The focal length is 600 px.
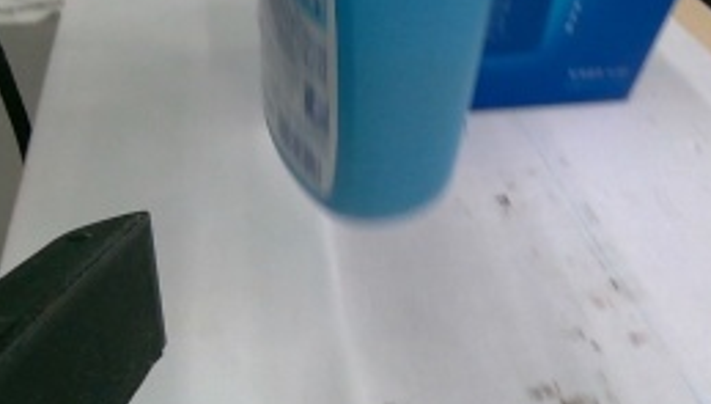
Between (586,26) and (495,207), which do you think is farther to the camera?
(586,26)

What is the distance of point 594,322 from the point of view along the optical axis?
28.3 centimetres

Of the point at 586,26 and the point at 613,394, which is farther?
the point at 586,26

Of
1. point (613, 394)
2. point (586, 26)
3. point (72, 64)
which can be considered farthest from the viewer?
point (72, 64)

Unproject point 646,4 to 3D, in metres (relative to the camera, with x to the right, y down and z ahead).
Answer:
(0.182, -0.123, 0.358)

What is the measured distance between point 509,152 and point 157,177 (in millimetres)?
209

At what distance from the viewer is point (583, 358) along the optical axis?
270 mm

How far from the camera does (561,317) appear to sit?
0.935 ft

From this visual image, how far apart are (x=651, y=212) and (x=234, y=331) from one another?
243 mm

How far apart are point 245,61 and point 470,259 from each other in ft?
0.717

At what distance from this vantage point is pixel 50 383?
0.220 feet

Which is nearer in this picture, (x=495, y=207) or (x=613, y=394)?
(x=613, y=394)

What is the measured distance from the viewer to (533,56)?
1.214ft

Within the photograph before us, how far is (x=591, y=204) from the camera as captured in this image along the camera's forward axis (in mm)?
341

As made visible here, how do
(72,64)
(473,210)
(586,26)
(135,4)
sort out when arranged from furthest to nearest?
(135,4)
(72,64)
(586,26)
(473,210)

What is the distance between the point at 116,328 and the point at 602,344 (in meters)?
0.250

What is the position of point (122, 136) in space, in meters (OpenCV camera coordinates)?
(-0.137, -0.039, 0.361)

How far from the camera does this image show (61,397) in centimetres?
6.9

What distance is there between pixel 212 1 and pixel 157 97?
0.130 metres

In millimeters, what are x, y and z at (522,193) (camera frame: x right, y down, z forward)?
(99, -5, 344)

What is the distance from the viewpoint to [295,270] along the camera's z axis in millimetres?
297

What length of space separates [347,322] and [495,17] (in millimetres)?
196

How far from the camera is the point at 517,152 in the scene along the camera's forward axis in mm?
370
